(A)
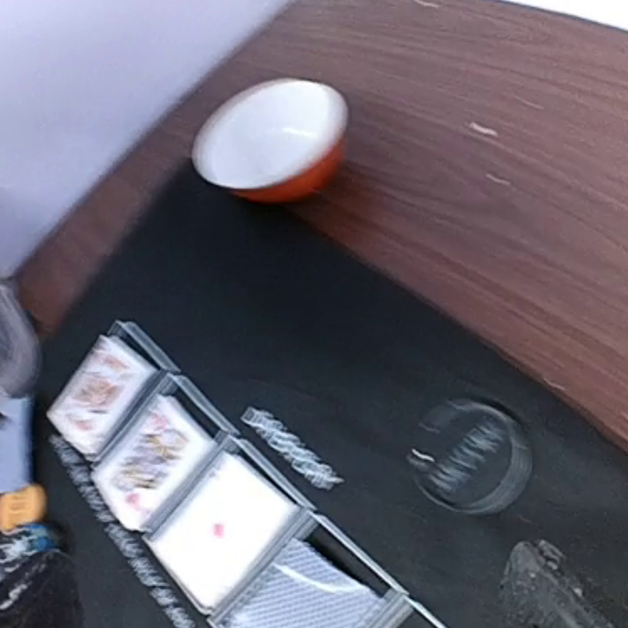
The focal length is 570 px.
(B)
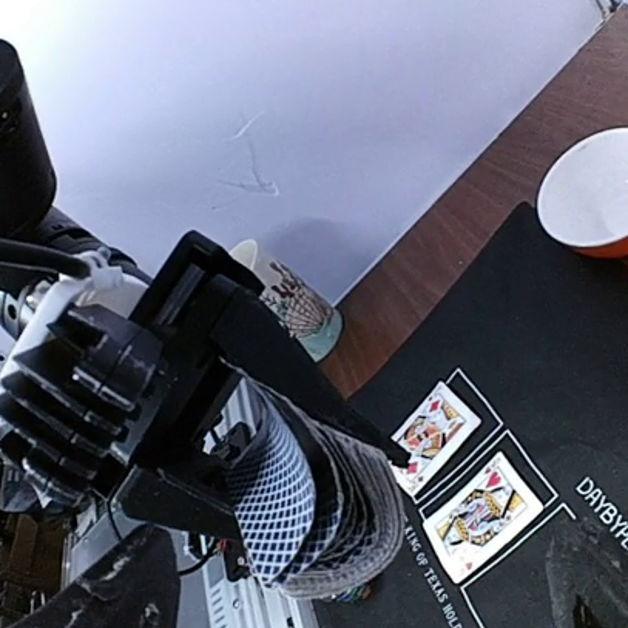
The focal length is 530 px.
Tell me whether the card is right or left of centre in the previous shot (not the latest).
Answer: left
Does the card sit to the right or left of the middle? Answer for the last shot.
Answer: right
